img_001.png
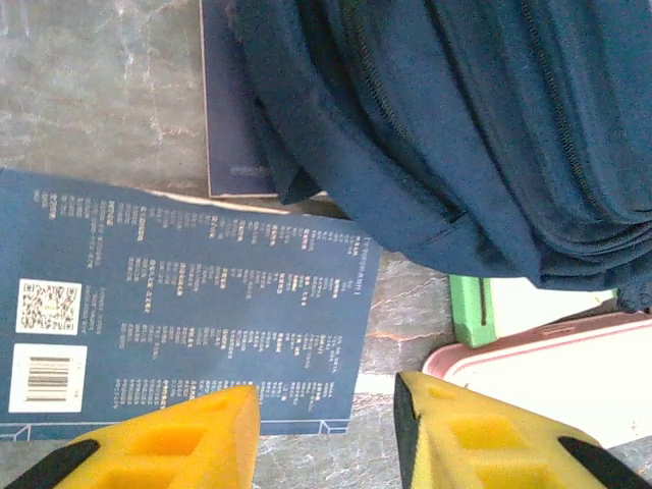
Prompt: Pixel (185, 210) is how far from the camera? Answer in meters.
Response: ~0.194 m.

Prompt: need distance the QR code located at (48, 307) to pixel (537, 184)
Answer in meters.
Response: ~0.231 m.

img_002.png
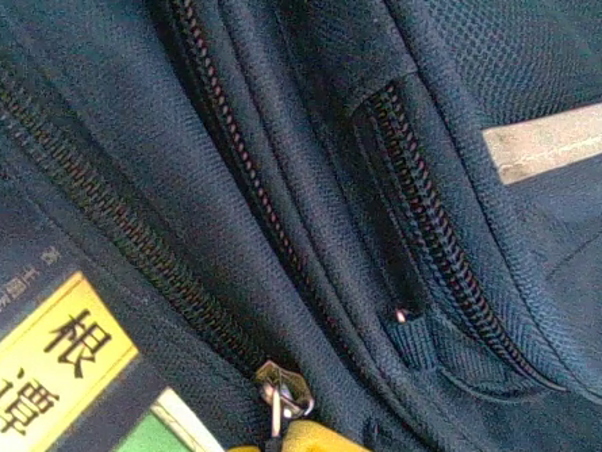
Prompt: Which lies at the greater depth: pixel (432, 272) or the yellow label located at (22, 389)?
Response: The yellow label located at (22, 389).

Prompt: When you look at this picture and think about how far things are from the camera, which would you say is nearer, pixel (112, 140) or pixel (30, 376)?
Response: Pixel (112, 140).

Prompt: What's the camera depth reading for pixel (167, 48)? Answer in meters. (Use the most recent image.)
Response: ~0.092 m.

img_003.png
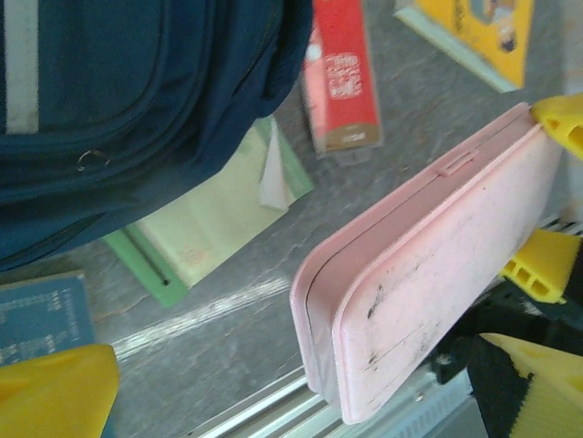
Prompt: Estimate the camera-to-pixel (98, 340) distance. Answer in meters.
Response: ~0.233 m.

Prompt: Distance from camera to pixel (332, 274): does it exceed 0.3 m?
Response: Nope.

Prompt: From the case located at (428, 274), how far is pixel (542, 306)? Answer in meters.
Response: ~0.138 m.

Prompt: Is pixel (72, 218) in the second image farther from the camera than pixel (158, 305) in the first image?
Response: Nope.

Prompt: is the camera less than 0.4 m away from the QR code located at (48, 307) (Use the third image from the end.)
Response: Yep.

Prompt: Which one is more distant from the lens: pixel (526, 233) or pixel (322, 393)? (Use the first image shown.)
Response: Pixel (322, 393).

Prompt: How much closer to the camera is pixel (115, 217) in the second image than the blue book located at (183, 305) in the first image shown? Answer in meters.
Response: 0.104 m.

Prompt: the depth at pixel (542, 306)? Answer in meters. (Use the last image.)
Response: ~0.227 m.

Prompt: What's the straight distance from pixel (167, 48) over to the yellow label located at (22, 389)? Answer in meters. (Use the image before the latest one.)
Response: ~0.103 m.

